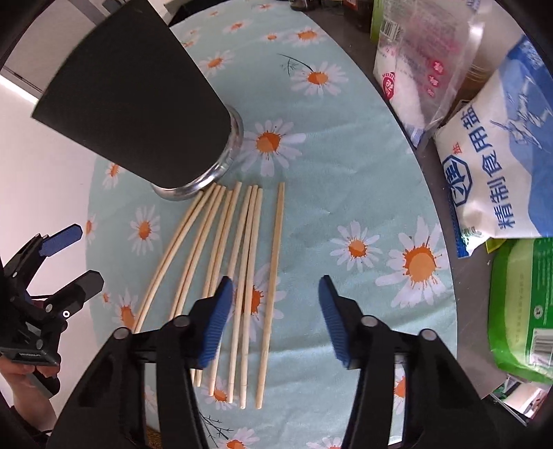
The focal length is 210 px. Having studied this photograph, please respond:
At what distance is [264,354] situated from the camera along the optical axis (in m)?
0.176

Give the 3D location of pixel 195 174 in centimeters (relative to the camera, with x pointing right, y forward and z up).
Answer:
(-8.0, 20.0, 5.5)

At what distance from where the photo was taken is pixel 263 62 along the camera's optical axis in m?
0.244

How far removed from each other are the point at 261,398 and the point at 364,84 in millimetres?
375

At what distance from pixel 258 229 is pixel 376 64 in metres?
0.254

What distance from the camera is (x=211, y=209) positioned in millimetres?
214

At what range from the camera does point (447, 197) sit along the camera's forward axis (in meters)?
0.158

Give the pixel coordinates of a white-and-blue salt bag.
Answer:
[494, 155]

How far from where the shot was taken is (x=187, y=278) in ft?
0.672

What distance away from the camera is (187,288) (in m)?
0.204

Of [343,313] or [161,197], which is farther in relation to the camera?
[161,197]

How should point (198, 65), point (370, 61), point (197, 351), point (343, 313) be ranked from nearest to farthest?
point (197, 351), point (343, 313), point (370, 61), point (198, 65)

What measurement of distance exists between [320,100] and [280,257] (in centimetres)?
18.1

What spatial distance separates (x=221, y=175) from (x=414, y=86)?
0.722 ft

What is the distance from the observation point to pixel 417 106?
14.8 cm

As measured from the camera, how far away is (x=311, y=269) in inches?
7.15

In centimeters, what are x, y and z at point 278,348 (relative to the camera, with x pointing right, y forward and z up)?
(0.4, 17.5, -11.1)

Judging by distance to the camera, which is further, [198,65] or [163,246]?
[198,65]

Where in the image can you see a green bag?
[525,304]
